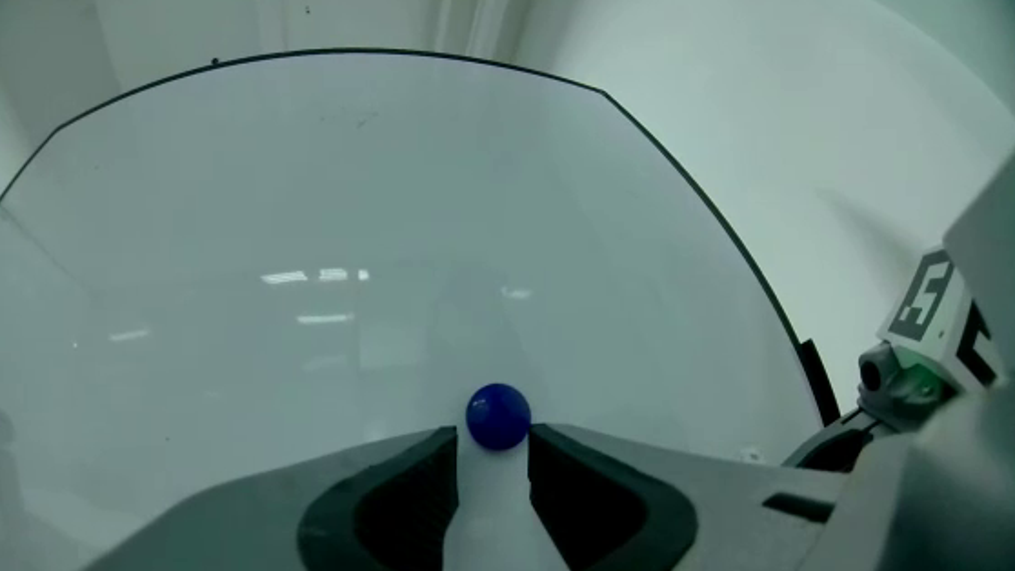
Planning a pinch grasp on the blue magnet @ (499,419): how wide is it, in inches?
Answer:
My estimate is 1.1 in.
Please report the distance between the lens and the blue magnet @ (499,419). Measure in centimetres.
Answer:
That's 11.2 cm.
